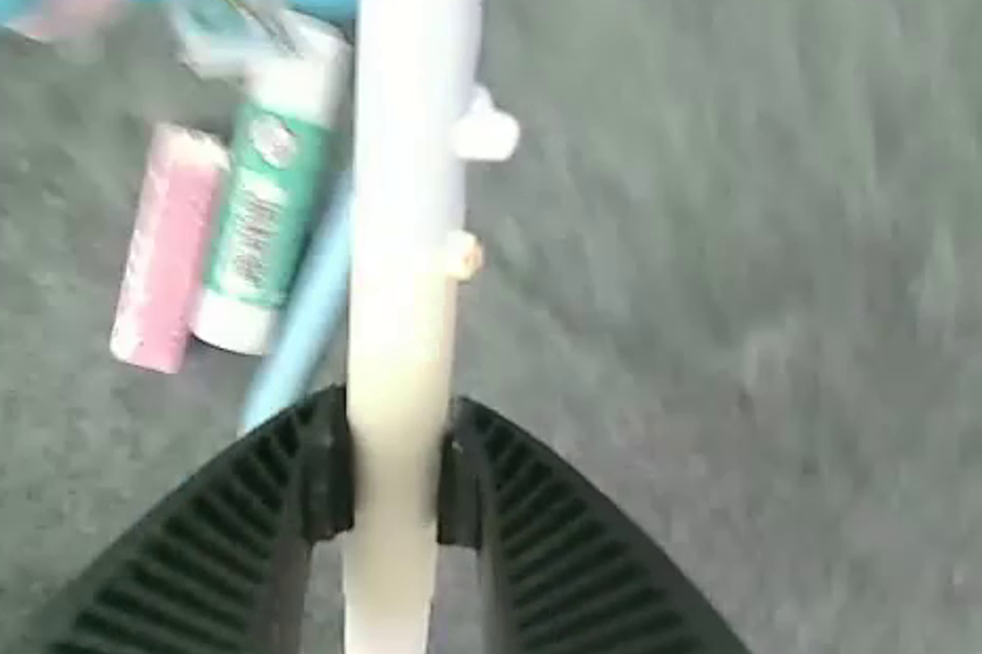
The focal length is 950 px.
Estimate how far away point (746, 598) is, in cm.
28.0
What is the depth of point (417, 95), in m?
0.11
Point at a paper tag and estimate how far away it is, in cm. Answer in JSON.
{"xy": [224, 9], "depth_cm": 23.8}
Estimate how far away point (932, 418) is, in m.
0.28
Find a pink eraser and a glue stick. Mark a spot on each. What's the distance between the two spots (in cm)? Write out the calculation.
Pink eraser: at (186, 161), depth ≈ 22.9 cm
Glue stick: at (281, 136), depth ≈ 22.9 cm
Gap across the image ≈ 2.4 cm
Depth gap = 22.9 - 22.9 = 0.0 cm
Distance = sqrt(gap across the image^2 + depth gap^2) = sqrt(2.4^2 + 0.0^2) = 2.4 cm
